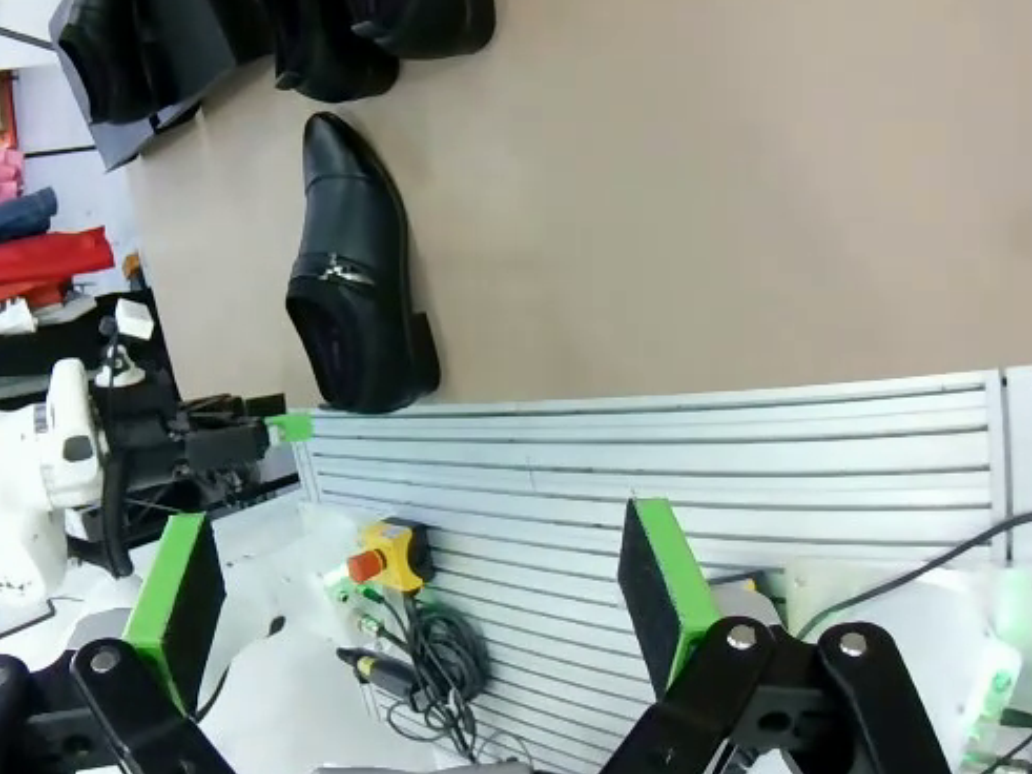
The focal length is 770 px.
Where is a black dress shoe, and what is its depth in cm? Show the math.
Position in the image: (349, 295)
Opposite edges: (314, 116), (379, 412)
Size in pixels = √((379 − 314)² + (412 − 116)²) = 303 px
Physical size ≈ 26.7 cm
Depth = focal length × physical size ÷ size in pixels = 770 × 26.7 ÷ 303 = 67.9 cm
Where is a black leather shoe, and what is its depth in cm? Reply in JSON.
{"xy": [97, 32], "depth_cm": 73.2}
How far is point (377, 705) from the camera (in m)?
1.137
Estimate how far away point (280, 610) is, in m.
0.979
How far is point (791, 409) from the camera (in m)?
0.551
